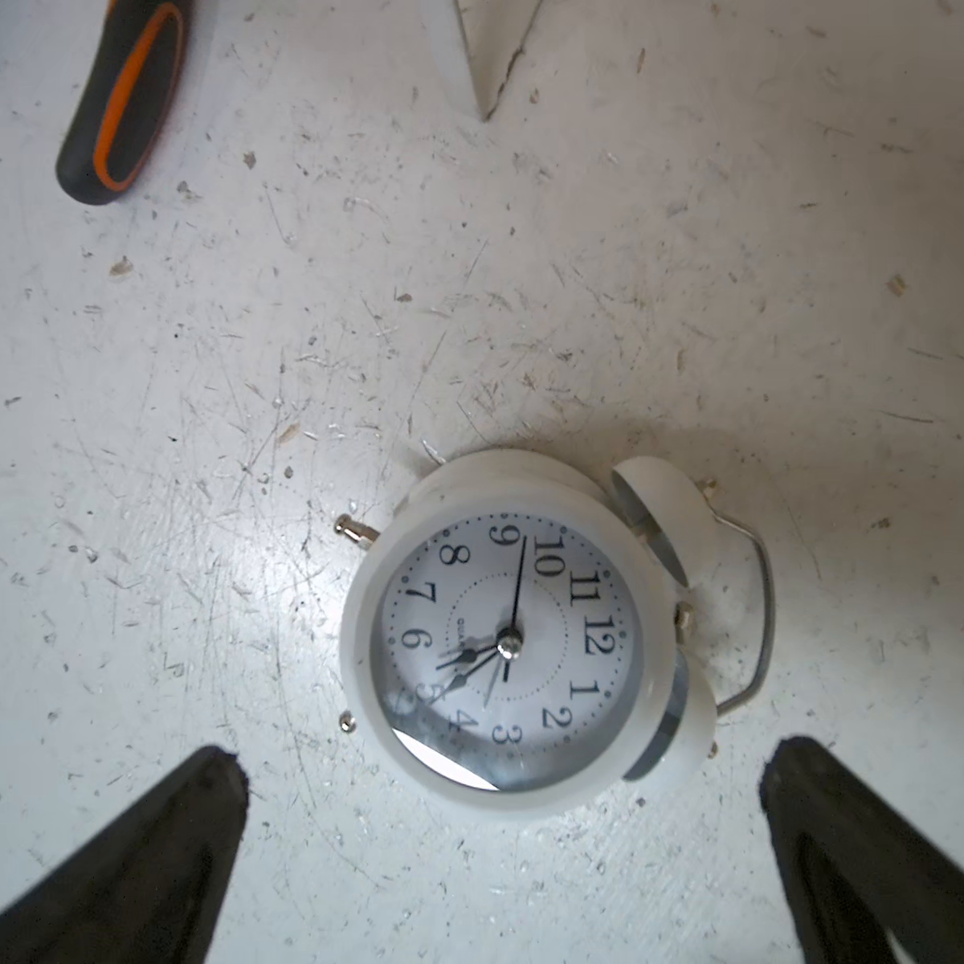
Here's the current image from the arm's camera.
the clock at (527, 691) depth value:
139 mm
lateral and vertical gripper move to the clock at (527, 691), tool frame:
8 mm to the right / 22 mm down
